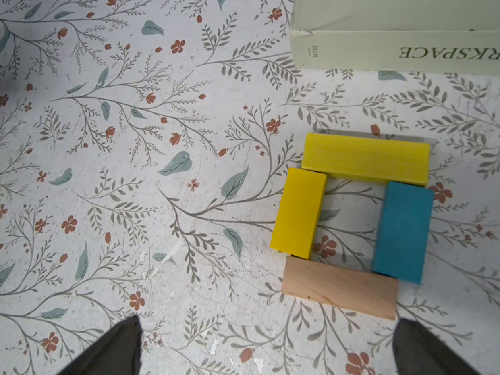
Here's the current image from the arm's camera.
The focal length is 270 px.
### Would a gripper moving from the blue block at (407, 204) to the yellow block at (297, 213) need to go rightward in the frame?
No.

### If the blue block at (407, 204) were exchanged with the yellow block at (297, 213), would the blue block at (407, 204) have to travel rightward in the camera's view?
No.

